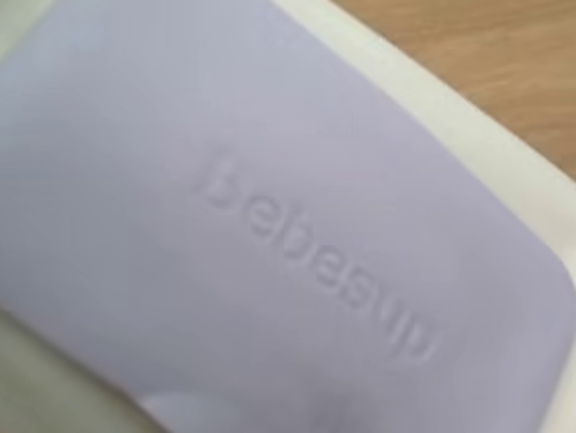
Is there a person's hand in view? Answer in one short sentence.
No, there is no hand in view.
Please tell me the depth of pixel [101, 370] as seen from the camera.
Roughly 4.3 inches from the viewpoint.
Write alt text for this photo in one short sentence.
A blurry close-up of a pale purple lid embossed with "Bebesup", with a wooden surface in the corner.
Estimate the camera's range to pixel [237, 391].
I'd estimate 4.4 inches.
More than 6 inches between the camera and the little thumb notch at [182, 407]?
No
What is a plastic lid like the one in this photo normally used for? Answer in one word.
Covering
